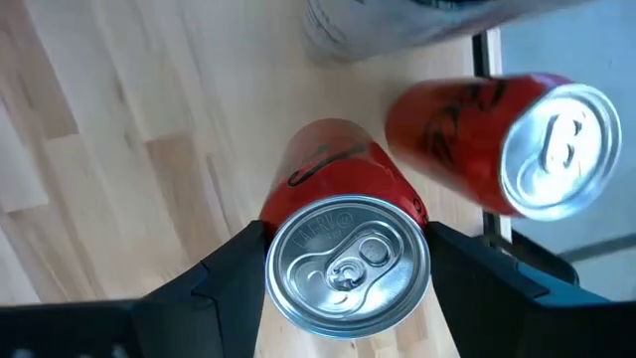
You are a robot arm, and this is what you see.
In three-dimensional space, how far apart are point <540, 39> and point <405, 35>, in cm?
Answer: ~133.8 cm
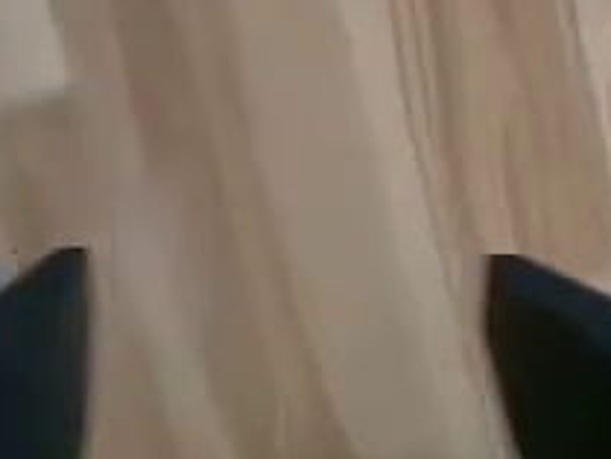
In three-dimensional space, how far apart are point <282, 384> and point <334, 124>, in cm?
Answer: ~8.7 cm
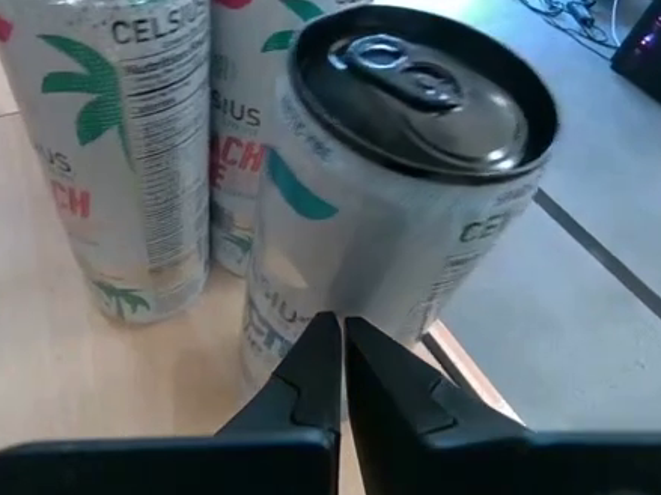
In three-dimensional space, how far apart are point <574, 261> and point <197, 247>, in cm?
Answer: ~155.8 cm
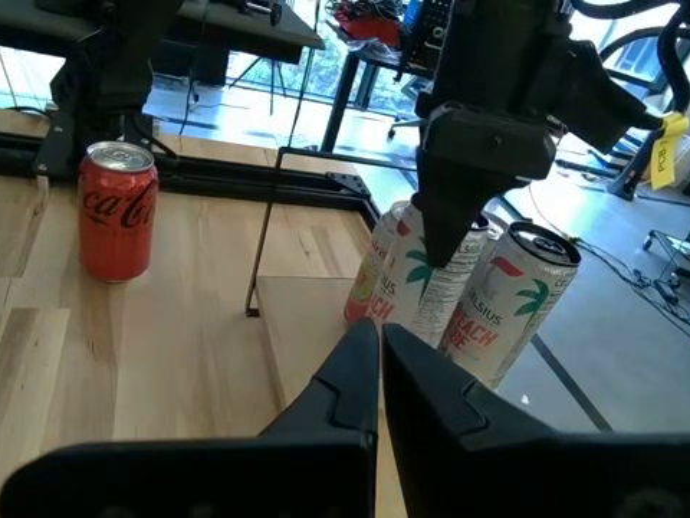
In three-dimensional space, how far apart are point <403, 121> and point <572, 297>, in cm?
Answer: ~183.5 cm
